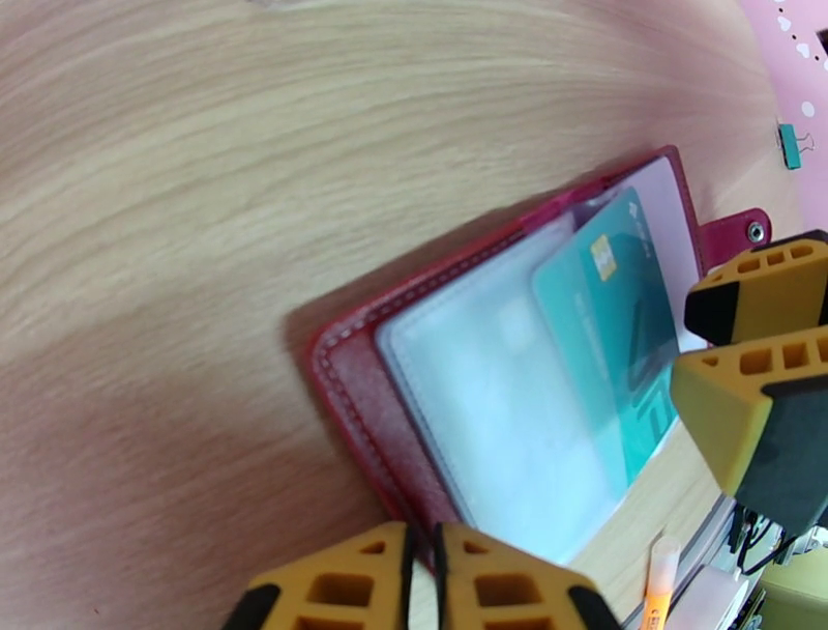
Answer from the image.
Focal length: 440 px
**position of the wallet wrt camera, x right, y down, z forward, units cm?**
(1.7, 1.4, 9.3)

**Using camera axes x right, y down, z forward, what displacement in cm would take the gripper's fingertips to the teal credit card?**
(4.6, -5.7, 1.9)

